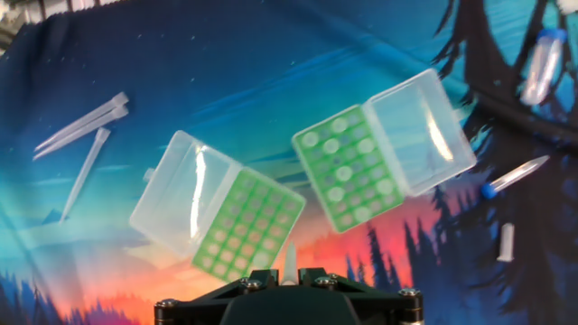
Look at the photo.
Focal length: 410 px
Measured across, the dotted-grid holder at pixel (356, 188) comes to 86 mm.
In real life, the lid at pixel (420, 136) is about 152 mm long.
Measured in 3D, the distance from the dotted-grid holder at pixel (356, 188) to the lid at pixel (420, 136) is 188 mm.
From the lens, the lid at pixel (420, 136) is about 599 mm away.
